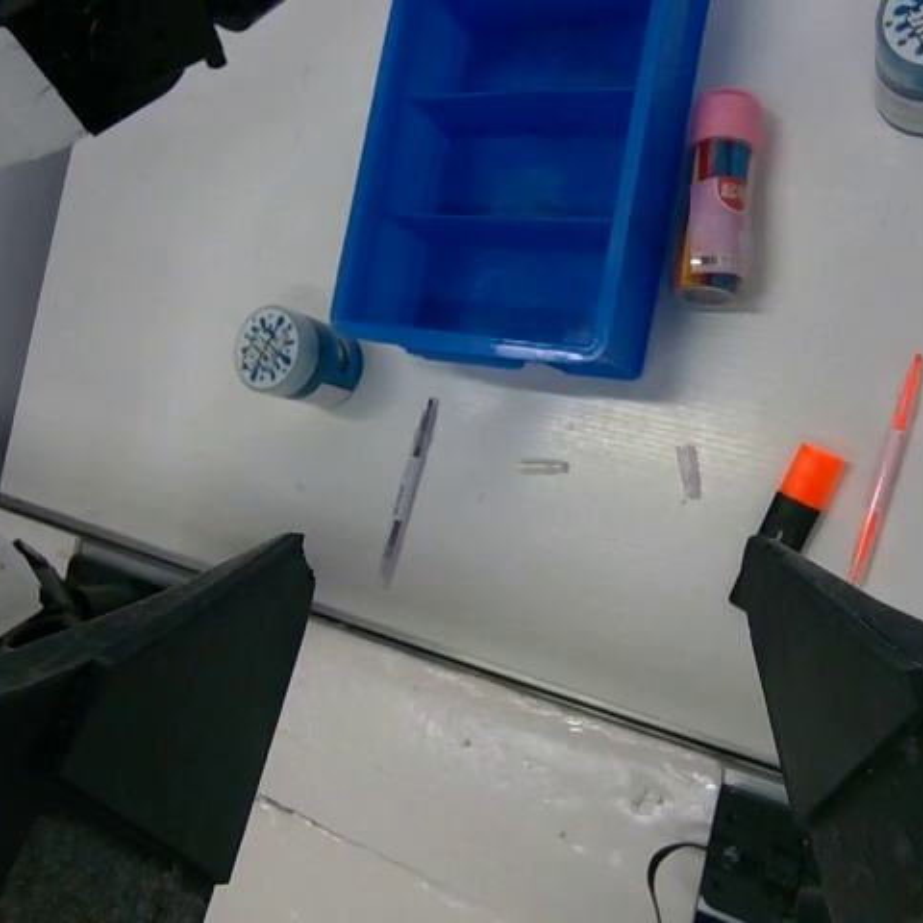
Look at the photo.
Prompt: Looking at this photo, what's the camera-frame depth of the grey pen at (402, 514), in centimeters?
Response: It's about 56.1 cm away.

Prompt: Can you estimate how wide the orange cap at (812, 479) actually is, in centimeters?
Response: 2.8 cm wide.

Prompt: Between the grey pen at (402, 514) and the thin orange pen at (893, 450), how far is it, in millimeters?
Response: Straight line: 336 mm.

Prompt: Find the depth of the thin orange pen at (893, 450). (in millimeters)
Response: That's 426 mm.

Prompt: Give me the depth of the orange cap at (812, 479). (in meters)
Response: Close to 0.433 m.

